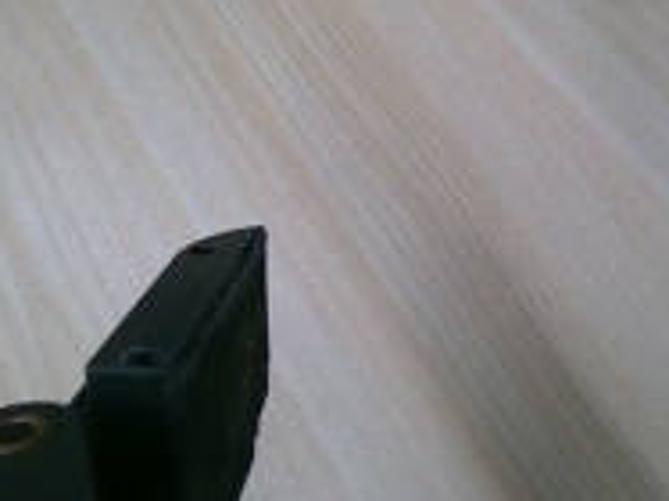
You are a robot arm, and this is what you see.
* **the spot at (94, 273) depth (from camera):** 18 centimeters.
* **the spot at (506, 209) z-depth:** 16 centimeters.
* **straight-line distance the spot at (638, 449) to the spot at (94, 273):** 12 centimeters.
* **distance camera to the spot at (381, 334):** 16 centimeters.
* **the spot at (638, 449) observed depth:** 14 centimeters.
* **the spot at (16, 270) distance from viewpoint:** 18 centimeters.
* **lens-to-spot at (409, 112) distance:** 17 centimeters.
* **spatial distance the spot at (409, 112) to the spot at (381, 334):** 5 centimeters.
